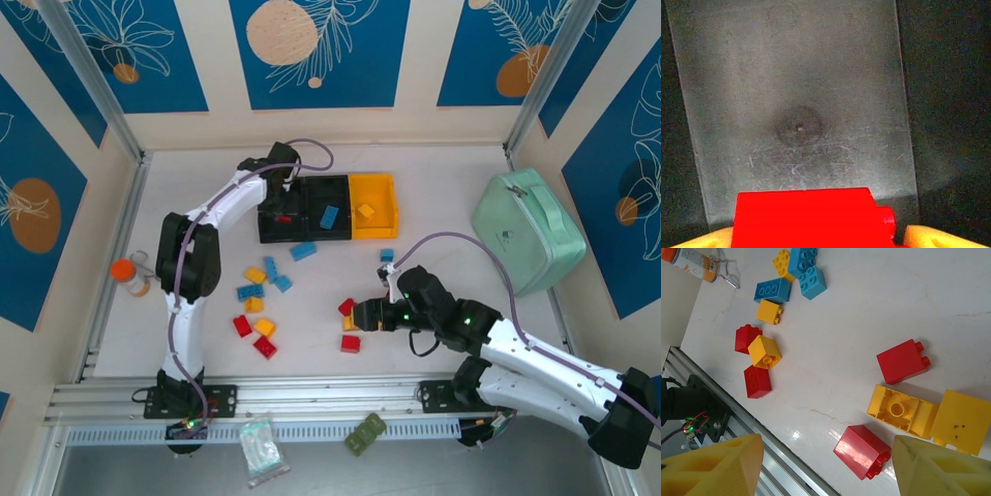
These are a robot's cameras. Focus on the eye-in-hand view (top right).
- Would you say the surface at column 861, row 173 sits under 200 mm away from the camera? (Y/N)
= Y
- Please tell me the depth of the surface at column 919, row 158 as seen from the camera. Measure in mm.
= 148
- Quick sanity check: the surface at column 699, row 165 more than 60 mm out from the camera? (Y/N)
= Y
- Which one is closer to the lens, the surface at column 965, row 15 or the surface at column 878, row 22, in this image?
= surface at column 965, row 15
